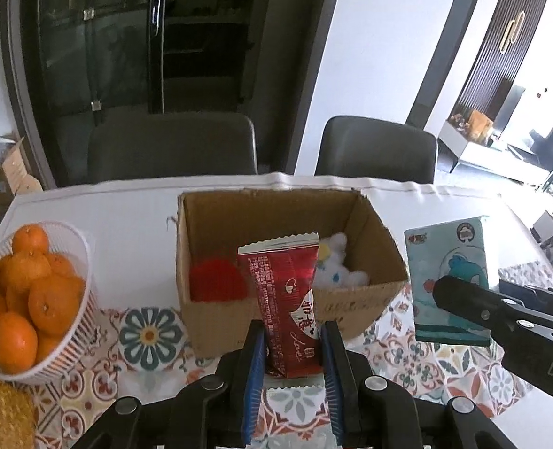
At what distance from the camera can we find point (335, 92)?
1334 millimetres

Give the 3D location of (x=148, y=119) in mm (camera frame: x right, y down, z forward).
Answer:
(-263, -219, 526)

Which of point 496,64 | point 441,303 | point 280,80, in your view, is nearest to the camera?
point 441,303

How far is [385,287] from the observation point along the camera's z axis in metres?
0.27

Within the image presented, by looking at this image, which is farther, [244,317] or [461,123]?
[461,123]

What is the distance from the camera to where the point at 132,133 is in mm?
524

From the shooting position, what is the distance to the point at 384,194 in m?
0.64

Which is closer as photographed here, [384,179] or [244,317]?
[244,317]

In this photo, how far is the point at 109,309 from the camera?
360 mm

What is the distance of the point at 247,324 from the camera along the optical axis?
27.1 cm

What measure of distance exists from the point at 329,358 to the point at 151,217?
0.48m

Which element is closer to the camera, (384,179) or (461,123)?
(384,179)

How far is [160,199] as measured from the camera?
531 mm

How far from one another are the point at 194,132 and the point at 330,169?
32.8cm

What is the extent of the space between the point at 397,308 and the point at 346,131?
1.432 ft

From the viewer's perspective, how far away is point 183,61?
2605mm

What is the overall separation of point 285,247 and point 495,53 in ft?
10.28

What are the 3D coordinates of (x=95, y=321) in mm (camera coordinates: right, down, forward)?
(-257, 128, 330)

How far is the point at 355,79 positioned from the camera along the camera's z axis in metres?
1.29

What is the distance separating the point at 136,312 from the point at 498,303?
41.4cm

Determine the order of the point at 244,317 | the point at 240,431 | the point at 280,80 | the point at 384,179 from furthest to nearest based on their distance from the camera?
the point at 280,80 > the point at 384,179 > the point at 244,317 > the point at 240,431

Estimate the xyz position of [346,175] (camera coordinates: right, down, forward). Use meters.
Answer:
(0.173, -0.123, 0.697)

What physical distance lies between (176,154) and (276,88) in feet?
3.77
